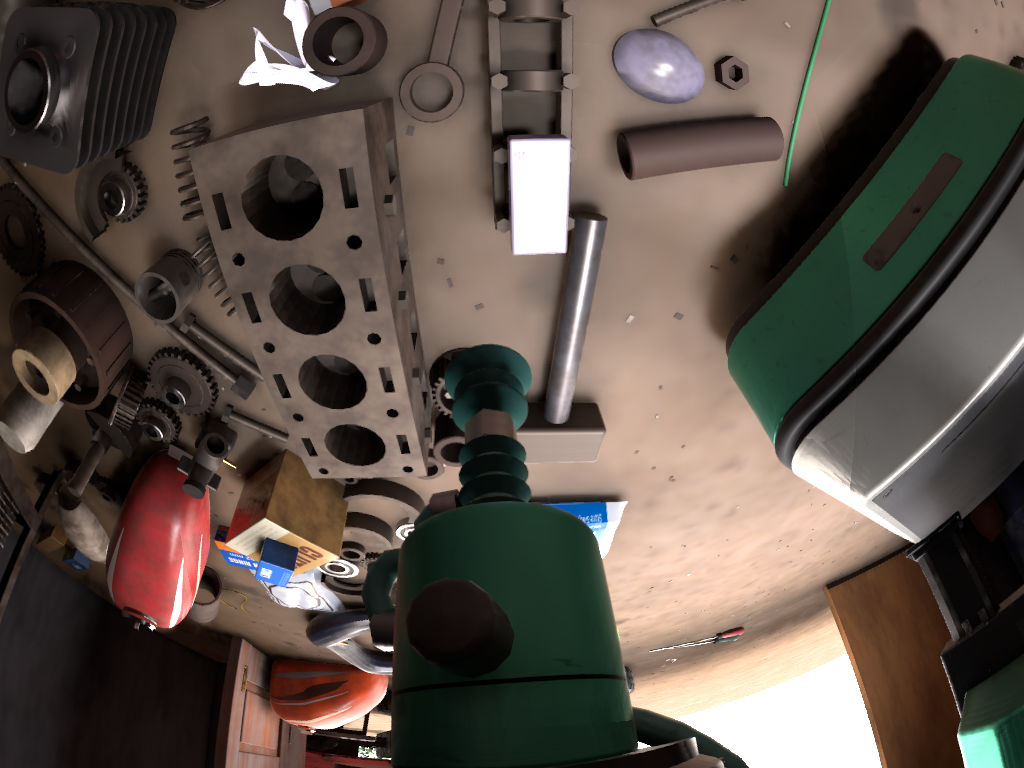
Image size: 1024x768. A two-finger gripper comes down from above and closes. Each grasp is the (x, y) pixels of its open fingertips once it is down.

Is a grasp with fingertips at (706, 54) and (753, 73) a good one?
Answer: Yes

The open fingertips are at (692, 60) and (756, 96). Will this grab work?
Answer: No

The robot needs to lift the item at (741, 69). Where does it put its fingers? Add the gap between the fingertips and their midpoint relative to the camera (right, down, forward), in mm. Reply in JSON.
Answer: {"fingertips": [[727, 100], [729, 43]], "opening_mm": 52, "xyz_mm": [179, -257, 265]}

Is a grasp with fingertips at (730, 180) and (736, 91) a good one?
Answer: Yes

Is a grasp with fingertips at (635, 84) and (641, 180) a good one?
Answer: No

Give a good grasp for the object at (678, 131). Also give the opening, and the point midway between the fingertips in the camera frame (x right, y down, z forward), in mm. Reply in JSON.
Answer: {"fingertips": [[692, 107], [699, 172]], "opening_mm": 59, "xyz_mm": [153, -202, 302]}

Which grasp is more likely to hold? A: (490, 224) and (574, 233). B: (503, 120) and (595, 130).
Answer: A

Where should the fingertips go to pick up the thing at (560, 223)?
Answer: [[492, 188], [575, 187]]

